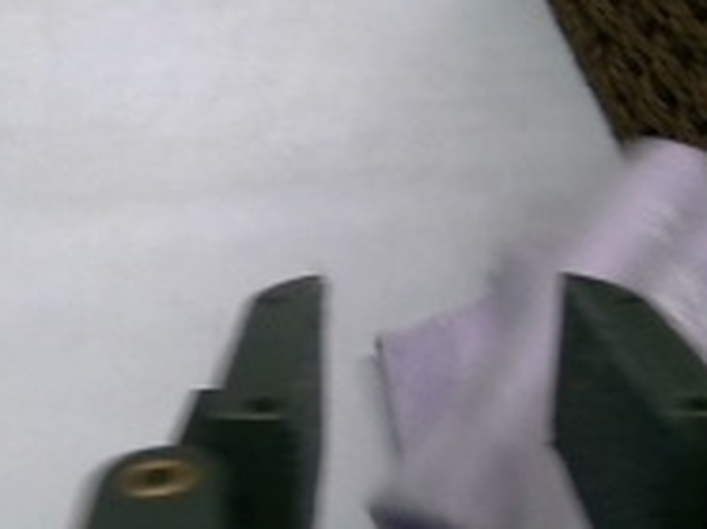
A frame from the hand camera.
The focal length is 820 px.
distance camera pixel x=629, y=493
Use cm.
8.0 cm
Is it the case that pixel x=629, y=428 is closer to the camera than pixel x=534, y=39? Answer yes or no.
yes
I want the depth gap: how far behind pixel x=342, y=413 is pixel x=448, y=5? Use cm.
8.6 cm
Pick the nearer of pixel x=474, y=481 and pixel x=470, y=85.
pixel x=474, y=481
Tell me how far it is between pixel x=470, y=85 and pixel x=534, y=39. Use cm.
3.1 cm
